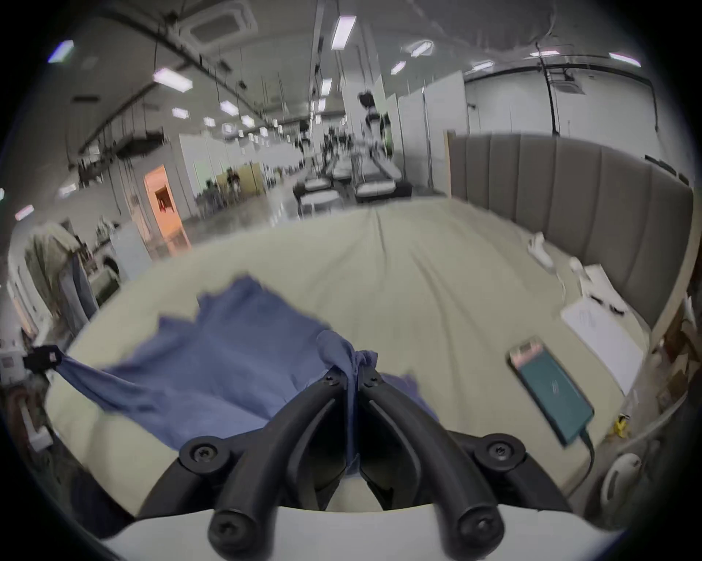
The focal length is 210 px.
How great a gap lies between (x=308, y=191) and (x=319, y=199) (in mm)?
2367

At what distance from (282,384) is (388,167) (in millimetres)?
2648

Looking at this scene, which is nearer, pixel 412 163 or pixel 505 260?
pixel 505 260

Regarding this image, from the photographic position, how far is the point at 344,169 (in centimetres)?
483.2

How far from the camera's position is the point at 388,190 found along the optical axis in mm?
2292

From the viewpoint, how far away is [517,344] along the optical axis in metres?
0.227

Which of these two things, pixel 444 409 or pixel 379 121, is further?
pixel 379 121

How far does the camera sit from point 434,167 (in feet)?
9.209

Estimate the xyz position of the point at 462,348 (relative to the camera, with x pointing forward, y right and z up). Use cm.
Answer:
(25.2, 15.4, -9.3)

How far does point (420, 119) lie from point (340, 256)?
11.420ft

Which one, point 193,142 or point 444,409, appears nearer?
point 444,409

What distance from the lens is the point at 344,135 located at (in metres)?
1.919

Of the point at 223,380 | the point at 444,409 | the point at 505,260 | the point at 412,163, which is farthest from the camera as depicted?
the point at 412,163

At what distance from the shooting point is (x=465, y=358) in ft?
0.777

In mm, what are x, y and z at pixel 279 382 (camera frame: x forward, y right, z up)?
(217, -84, -119)

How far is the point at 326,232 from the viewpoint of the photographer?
718 mm

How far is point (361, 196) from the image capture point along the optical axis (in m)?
2.389

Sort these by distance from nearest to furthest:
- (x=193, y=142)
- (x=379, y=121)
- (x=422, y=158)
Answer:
(x=379, y=121) → (x=422, y=158) → (x=193, y=142)

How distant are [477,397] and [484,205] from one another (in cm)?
85.1

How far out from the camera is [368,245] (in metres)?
0.569

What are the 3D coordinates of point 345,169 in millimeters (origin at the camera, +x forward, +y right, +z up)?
(4837, -142, 2855)

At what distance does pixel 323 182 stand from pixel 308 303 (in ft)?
12.094

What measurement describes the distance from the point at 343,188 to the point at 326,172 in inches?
25.85
